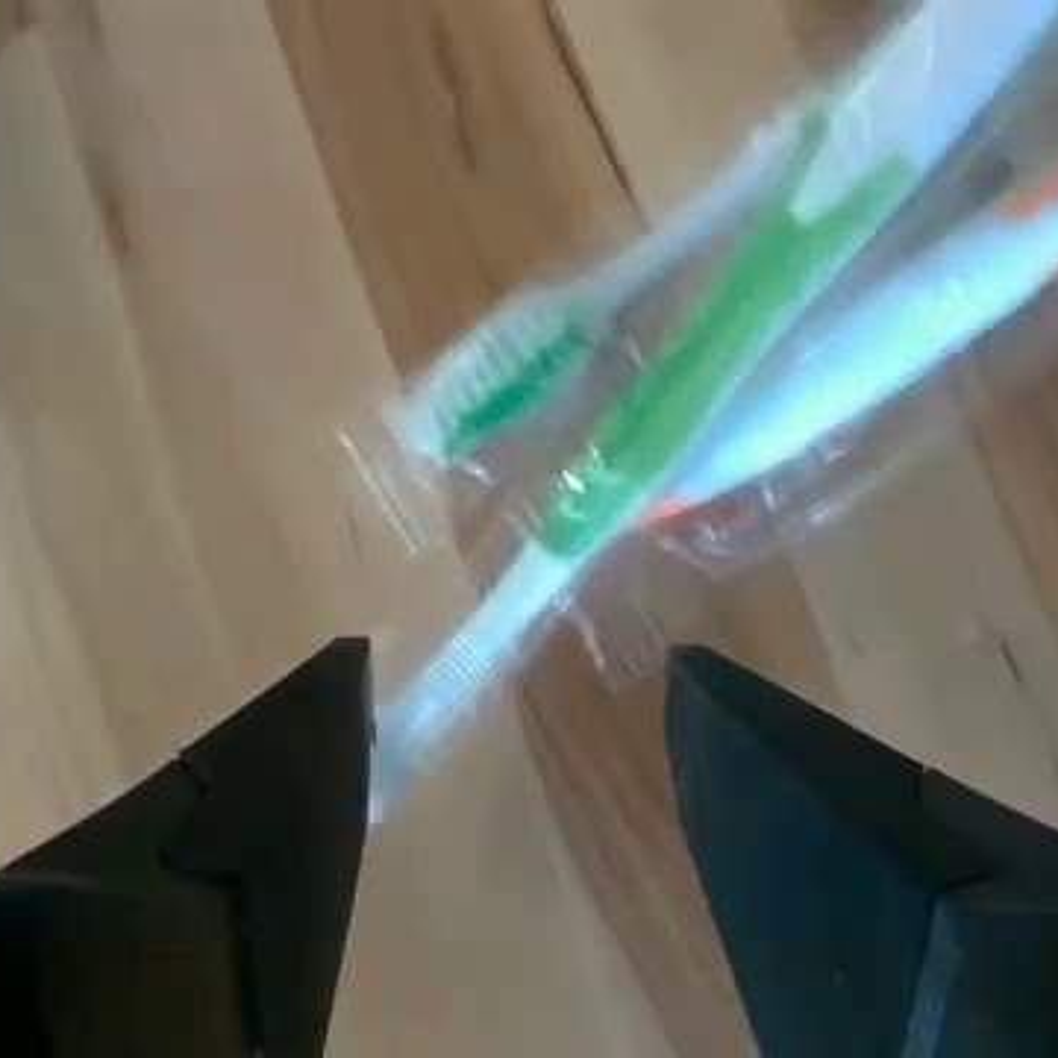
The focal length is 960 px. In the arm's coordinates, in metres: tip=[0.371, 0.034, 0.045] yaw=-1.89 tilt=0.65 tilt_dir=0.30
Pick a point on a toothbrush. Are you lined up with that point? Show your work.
Toothbrush: pixel (1000, 260)
Where the gripper would land, going straight down: (597, 700)
Gap right in the picture ≈ 0.055 m
Gap up in the picture ≈ 0.055 m
Picture right, in the arm's axes = (cos(yaw), sin(yaw)) = (cos(-1.89), sin(-1.89)) = (-0.314, -0.949)
Picture up, in the arm's axes = (-sin(yaw), cos(yaw)) = (0.949, -0.314)
Move = gap right * picture right + gap up * picture up = 0.055 * (-0.314, -0.949) + 0.055 * (0.949, -0.314) = (0.035, -0.069) m
Goal = tip + move = (0.371, 0.034) + (0.035, -0.069) = (0.406, -0.035) m
Length of the move = sqrt(0.035^2 + (-0.069)^2) = 0.077 m
Lined up (within 0.02 m)? 0.077 >= 0.02, so no
